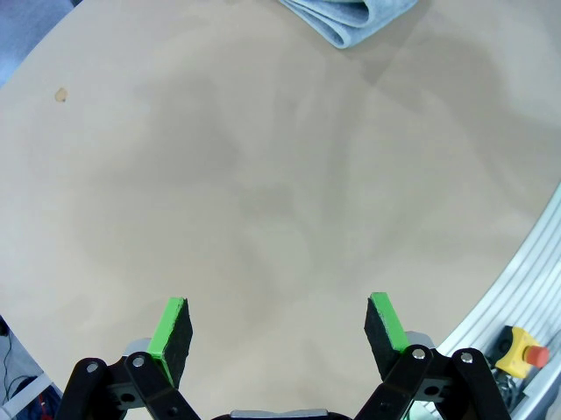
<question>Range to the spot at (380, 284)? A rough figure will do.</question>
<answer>30 cm</answer>
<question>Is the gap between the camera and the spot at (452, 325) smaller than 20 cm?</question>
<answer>no</answer>
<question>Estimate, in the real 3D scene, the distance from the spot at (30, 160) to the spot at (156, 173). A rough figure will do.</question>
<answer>16 cm</answer>
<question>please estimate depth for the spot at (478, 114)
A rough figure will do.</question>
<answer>31 cm</answer>
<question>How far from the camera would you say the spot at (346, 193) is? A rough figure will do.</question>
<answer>30 cm</answer>
